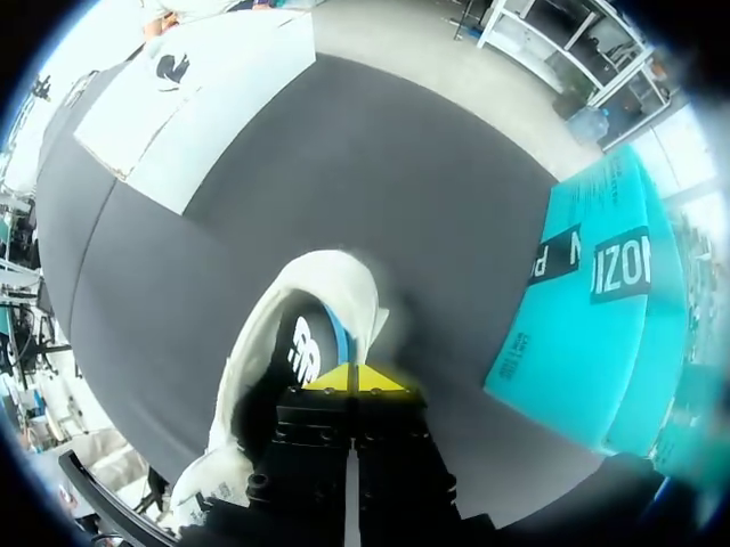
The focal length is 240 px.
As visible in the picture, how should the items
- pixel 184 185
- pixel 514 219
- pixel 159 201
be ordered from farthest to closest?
1. pixel 514 219
2. pixel 184 185
3. pixel 159 201

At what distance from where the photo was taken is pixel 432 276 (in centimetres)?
22.0

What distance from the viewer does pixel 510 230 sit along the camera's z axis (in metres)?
0.228

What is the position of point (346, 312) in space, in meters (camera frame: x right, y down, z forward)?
(-0.005, 0.016, 0.104)

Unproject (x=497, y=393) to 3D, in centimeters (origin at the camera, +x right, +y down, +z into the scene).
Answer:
(13.1, 11.0, 17.8)

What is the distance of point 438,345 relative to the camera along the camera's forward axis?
21.4 centimetres

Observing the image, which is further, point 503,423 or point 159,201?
point 503,423

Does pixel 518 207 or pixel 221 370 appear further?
pixel 518 207

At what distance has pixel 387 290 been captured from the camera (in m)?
0.218

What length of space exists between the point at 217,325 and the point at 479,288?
26.5 cm

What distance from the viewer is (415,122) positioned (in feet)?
0.779

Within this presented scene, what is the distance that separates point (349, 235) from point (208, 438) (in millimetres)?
284

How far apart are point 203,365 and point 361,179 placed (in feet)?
0.829

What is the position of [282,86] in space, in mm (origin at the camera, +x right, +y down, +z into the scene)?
(-100, -254, 236)

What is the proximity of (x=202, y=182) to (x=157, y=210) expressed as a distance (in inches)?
2.99

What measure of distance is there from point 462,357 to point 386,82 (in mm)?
347

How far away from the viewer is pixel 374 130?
0.234 metres

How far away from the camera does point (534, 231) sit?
0.753 ft

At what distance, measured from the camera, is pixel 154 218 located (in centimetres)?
21.7

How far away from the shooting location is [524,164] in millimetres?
238

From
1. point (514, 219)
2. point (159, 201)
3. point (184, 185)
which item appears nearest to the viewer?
point (159, 201)

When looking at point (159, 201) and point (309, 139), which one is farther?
point (309, 139)

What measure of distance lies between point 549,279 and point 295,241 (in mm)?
253
